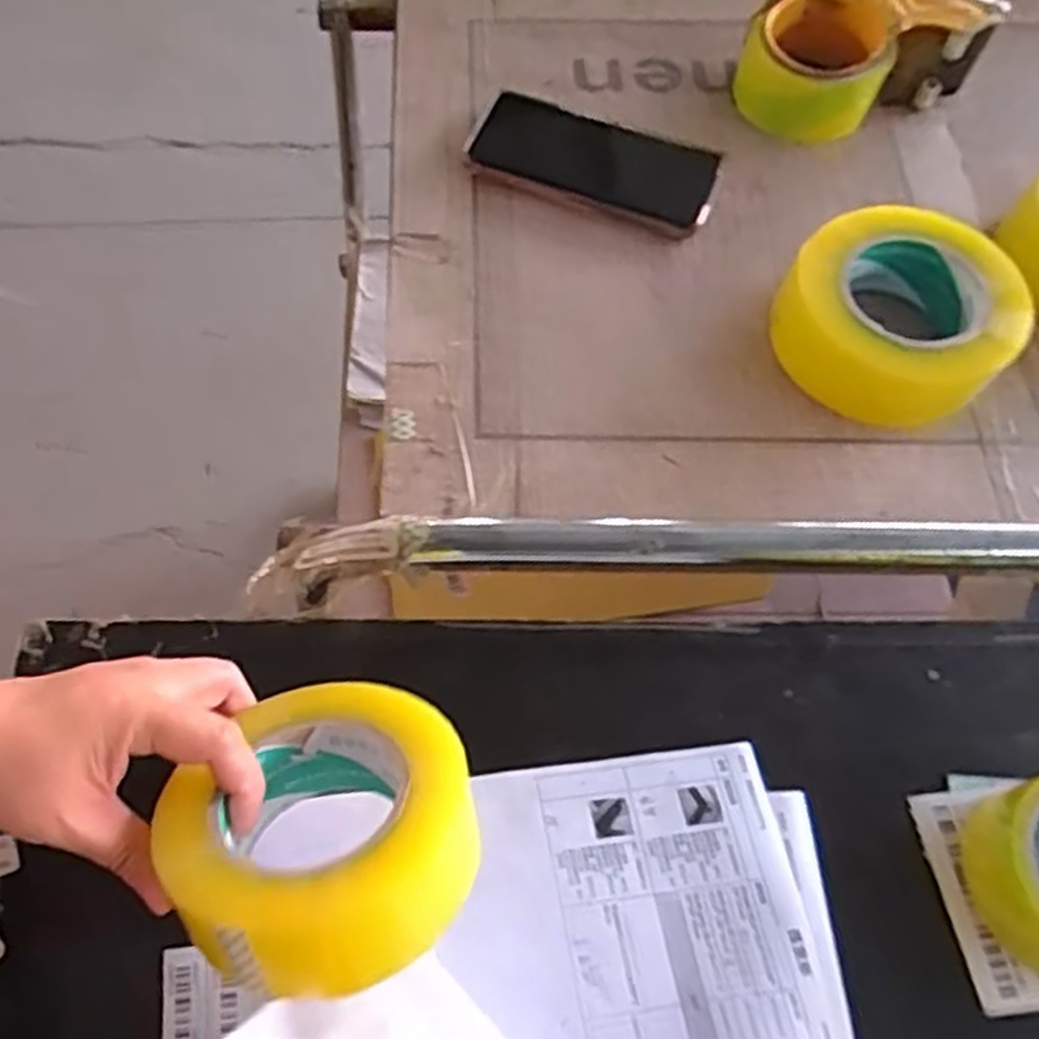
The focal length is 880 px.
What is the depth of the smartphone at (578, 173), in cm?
59.2
